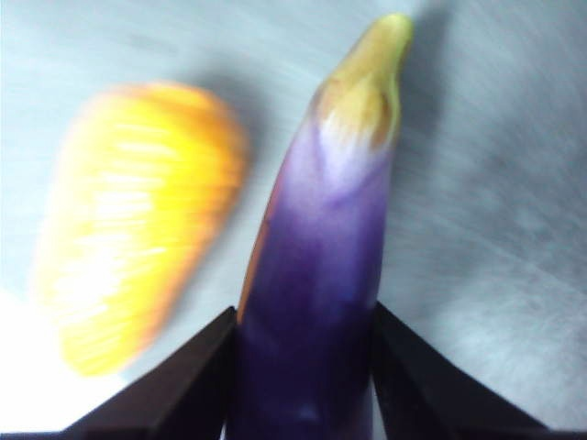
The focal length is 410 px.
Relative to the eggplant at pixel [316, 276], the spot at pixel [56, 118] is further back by 0.088 m.
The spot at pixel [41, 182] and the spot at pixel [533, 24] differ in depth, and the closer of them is the spot at pixel [533, 24].
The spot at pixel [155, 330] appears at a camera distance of 0.166 m.
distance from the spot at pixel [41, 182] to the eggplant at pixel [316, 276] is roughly 0.161 m
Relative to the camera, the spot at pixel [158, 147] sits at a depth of 0.129 m.
